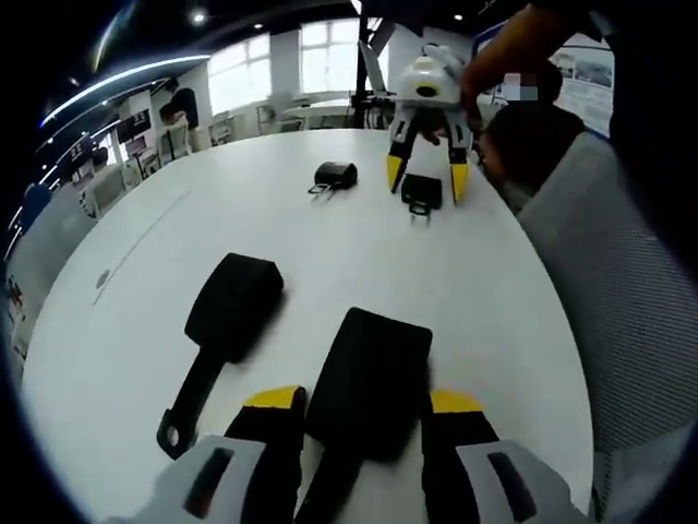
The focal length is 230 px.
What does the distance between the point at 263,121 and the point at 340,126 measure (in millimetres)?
2211

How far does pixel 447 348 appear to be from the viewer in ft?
0.459

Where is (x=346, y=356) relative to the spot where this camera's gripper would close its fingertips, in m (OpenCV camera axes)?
(-0.010, -0.022, -0.008)

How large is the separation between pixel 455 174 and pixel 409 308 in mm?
191

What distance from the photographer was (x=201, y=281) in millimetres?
179

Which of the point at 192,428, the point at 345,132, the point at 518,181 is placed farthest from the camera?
the point at 518,181

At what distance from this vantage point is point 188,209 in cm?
28.4

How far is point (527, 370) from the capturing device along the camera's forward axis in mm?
123

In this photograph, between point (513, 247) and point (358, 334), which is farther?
point (513, 247)

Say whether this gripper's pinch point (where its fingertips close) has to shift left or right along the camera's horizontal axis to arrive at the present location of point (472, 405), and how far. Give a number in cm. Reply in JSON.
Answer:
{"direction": "right", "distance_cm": 4.5}

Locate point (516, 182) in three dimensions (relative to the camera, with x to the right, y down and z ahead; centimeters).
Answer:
(60.5, -38.1, 68.7)

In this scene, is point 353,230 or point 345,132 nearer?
point 353,230

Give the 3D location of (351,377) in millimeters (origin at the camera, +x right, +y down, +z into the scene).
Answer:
(-4, 44, 101)

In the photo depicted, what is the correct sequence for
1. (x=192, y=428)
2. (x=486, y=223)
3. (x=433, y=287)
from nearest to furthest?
(x=192, y=428), (x=433, y=287), (x=486, y=223)

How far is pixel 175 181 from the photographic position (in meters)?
0.408

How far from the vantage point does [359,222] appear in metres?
0.235

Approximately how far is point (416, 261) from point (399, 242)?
2.8 centimetres

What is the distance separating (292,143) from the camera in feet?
1.639

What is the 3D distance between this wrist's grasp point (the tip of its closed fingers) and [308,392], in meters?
0.035

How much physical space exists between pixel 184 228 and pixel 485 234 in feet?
1.252

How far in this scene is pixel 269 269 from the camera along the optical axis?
0.149 metres

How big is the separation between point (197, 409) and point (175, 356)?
5.1 centimetres

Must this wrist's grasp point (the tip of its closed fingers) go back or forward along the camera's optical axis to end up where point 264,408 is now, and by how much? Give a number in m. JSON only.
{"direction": "back", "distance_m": 0.036}

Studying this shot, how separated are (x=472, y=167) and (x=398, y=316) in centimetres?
39.6

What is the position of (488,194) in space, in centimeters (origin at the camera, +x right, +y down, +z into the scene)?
(19.7, -13.3, 30.0)

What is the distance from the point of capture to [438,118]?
24.8 centimetres

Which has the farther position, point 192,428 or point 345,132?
point 345,132
